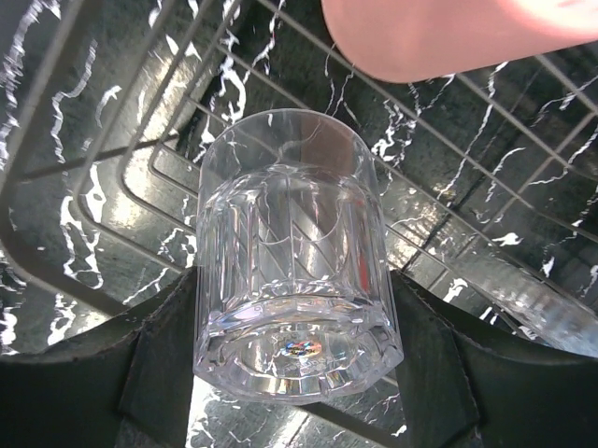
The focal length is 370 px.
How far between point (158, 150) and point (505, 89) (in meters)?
0.214

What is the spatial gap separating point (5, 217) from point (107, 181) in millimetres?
74

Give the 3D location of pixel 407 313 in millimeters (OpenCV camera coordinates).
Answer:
(30, 24, 105)

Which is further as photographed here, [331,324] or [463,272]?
[463,272]

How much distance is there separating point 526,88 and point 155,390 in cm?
24.9

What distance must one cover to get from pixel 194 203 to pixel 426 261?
165 mm

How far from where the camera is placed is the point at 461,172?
9.33 inches

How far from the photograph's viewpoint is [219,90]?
8.32 inches

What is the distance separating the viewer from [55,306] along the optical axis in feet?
0.860

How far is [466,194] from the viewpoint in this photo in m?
0.243

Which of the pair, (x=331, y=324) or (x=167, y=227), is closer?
(x=331, y=324)

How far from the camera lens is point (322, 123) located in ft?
0.470

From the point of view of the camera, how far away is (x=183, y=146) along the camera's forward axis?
0.223 metres

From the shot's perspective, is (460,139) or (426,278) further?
(426,278)

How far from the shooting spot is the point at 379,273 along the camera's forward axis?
115 millimetres

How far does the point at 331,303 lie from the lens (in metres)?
0.098

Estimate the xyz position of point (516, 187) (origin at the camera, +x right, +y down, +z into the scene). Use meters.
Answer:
(0.143, -0.027, 0.243)
